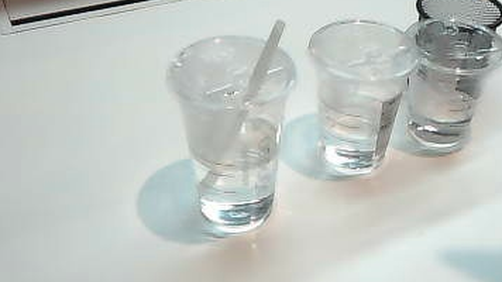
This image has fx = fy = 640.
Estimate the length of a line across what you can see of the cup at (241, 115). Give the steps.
True span ≈ 15.9 cm
Edge pixels: (221, 37), (267, 216)
Apparent span = √((267 - 221)² + (216 - 37)²) = 185 px
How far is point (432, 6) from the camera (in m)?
0.681
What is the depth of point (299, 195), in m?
0.584
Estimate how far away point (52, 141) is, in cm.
62.7
